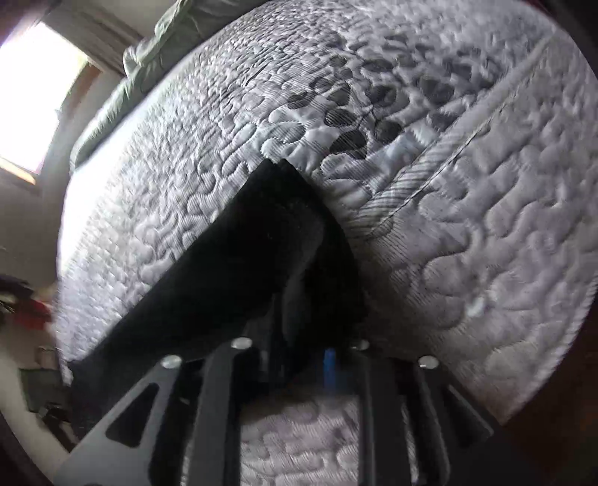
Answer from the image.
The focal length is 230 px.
<question>I want to know how far the spot at column 360, row 295 is from the camera. In inches, please. Return JSON.</question>
<answer>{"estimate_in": 4.4}</answer>
<question>The spot at column 225, row 294 is how far from the spot at column 219, row 163? In inches, please. Return JSON.</question>
<answer>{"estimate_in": 4.4}</answer>
<question>Using depth, how far is the spot at column 258, row 368 from the spot at column 397, row 240? In inches, please. Return JSON.</question>
<answer>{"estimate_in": 3.5}</answer>
<question>what depth is the spot at column 397, row 240 at
In inches, please. Return JSON.</question>
<answer>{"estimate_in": 4.4}</answer>
<question>Give me the depth of the spot at column 219, row 163. In inches, please. Return JSON.</question>
<answer>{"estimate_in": 7.1}</answer>
